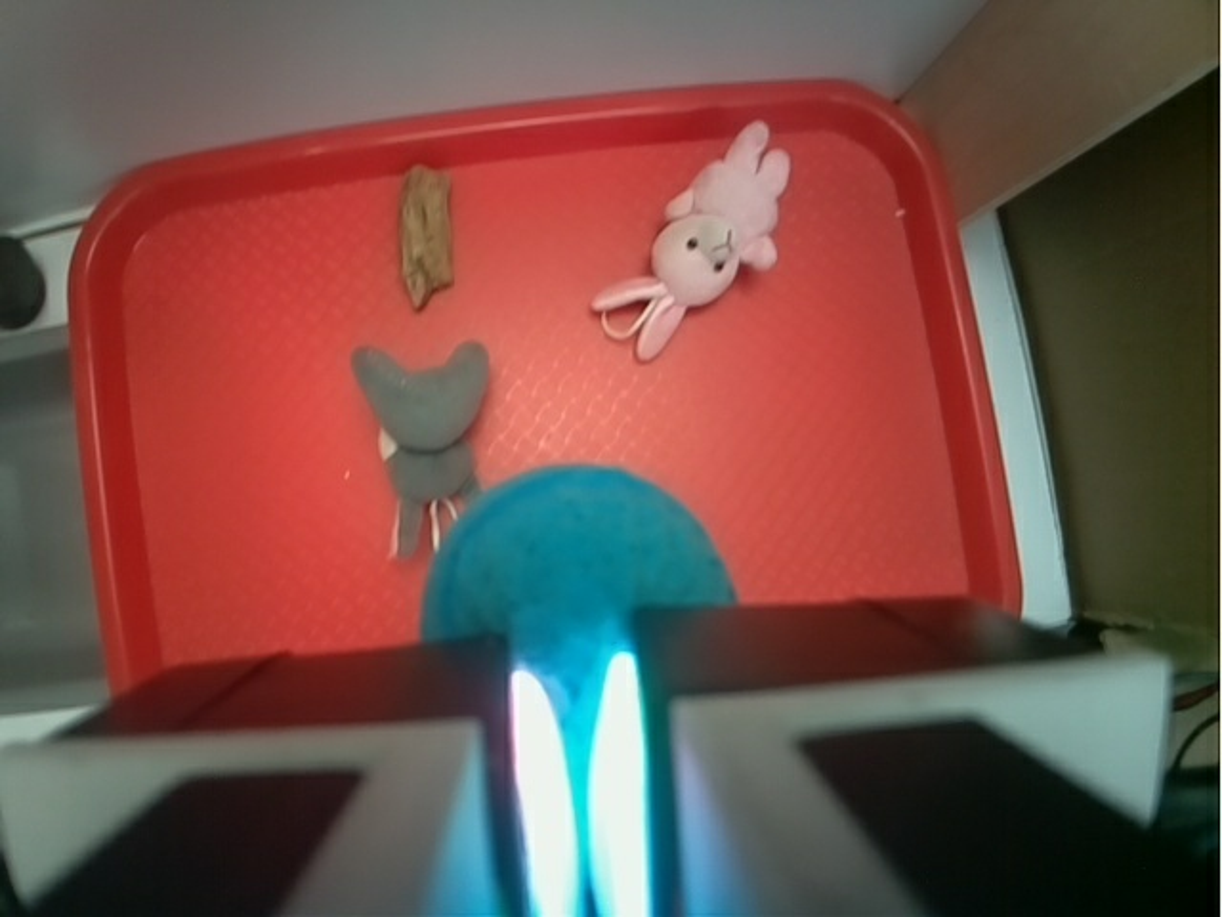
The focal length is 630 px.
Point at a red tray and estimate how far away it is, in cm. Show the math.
Pixel: (823, 478)
Opposite edges: (77, 420), (976, 339)
Size in pixels = √((976 - 77)² + (420 - 339)²) = 903 px
Actual size ≈ 41.9 cm
Depth = focal length · actual size / size in pixels = 630 · 41.9 / 903 = 29.2 cm
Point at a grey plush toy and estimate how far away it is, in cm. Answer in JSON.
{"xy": [424, 411], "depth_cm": 24.9}
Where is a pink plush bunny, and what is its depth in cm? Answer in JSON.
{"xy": [705, 243], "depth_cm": 27.8}
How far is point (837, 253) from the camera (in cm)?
30.7
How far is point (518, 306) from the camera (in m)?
0.295
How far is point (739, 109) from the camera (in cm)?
29.4
